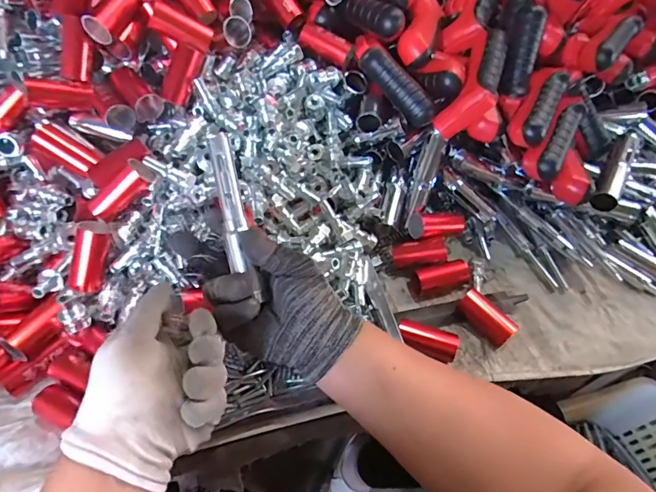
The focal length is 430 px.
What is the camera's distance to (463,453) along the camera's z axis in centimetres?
30.2

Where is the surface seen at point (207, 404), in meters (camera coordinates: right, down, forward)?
(-0.078, 0.103, 0.281)

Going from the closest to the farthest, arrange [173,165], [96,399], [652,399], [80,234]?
1. [96,399]
2. [80,234]
3. [173,165]
4. [652,399]

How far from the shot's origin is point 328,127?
52.8 centimetres

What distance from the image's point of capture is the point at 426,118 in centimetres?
50.4

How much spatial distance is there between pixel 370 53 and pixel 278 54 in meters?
0.110

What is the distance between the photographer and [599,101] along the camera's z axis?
619 millimetres

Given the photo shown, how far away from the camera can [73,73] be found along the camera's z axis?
1.486ft

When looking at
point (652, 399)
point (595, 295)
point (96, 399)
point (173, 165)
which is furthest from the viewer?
point (652, 399)

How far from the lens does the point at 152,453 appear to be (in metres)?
0.268

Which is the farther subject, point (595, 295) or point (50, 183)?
point (595, 295)

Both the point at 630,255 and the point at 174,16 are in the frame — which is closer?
the point at 174,16

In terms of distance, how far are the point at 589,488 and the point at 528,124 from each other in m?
0.359

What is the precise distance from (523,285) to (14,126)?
60.9 centimetres

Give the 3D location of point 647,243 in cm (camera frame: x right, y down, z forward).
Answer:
(39.7, -0.3, 53.9)

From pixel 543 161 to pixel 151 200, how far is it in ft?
1.382

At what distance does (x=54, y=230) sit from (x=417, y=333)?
1.258 ft

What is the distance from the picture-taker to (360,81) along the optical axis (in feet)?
1.708

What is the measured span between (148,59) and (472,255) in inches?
17.69

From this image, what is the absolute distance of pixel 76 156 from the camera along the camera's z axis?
1.455ft

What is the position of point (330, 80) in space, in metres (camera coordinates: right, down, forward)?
(0.003, -0.195, 0.513)

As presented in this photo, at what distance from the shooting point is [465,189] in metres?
0.539

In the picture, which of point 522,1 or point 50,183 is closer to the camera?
point 50,183
